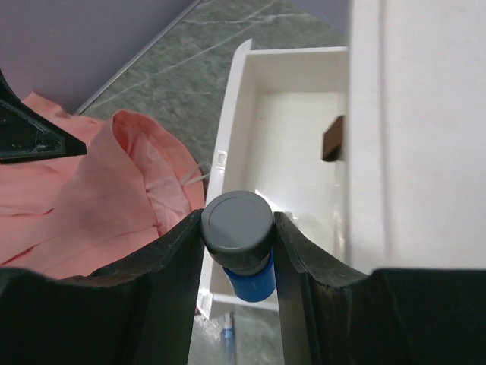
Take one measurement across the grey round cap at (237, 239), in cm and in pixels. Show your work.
True size ≈ 3.4 cm
Edge pixels: (237, 191), (237, 269)
Size in pixels = 269 - 191 = 78 px
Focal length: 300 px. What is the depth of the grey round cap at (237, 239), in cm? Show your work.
Distance from the camera = focal length × true size / size in pixels = 300 × 3.4 / 78 = 13.1 cm
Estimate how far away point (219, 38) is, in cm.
51.2
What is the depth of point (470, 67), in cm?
16.1
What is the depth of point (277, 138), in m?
0.34
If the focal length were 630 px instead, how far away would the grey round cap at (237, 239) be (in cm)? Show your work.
Distance from the camera = focal length × true size / size in pixels = 630 × 3.4 / 78 = 27.5 cm
